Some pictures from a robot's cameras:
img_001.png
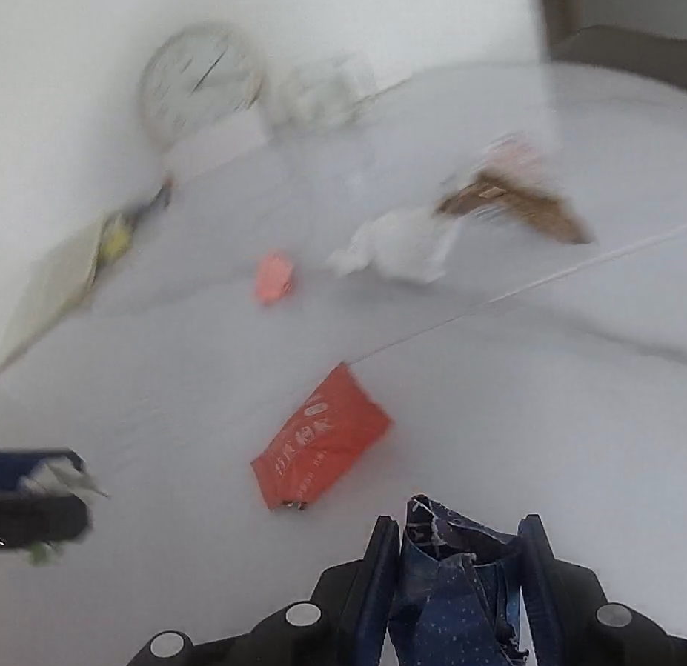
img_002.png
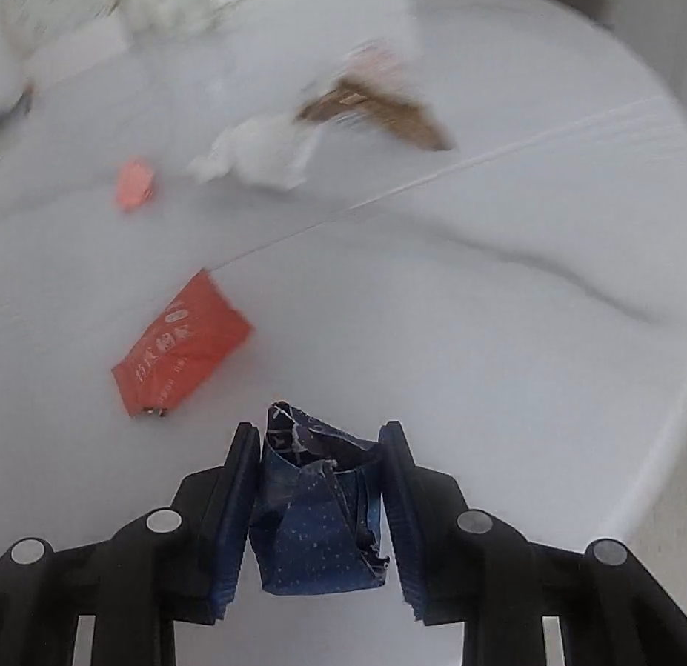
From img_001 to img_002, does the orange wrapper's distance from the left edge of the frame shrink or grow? shrink
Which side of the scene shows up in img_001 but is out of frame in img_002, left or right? left
